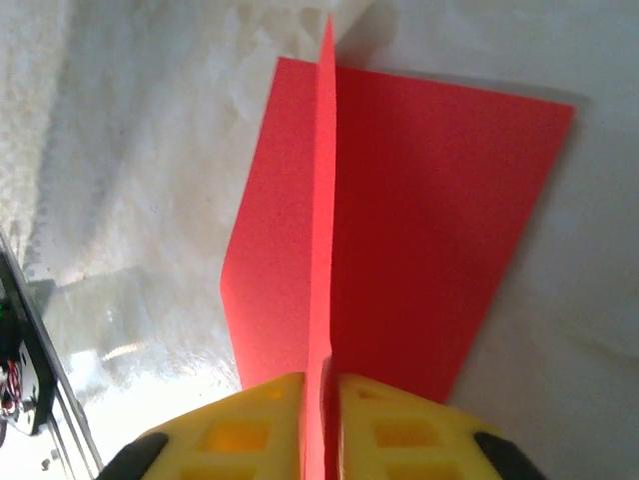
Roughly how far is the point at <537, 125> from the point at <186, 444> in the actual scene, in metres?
Around 0.093 meters.

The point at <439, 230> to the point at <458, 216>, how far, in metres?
Around 0.006 meters.

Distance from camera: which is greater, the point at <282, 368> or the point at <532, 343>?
The point at <282, 368>.

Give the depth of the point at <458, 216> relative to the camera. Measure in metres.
Around 0.097 meters.

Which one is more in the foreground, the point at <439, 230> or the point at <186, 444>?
The point at <186, 444>.

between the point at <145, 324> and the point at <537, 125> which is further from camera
The point at <145, 324>.

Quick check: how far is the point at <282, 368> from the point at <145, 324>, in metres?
Around 0.106 meters.

